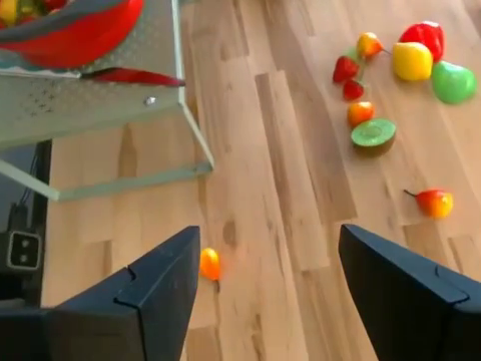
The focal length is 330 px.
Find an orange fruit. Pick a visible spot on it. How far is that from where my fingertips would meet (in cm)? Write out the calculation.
Where the fingertips would meet: at (275, 236), depth ≈ 10.9 cm
Orange fruit: at (362, 108), depth ≈ 40.0 cm
Forward = object depth − fingertip depth = 40.0 − 10.9 = 29.1 cm
Right of the fingertips ≈ 13.5 cm
Down from the fingertips ≈ -10.8 cm
Straight-line distance = √(forward² + right² + down²) = √(29.1² + 13.5² + (-10.8)²) = 33.8 cm
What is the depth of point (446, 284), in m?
0.065
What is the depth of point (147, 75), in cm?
30.5
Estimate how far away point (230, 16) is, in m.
0.517
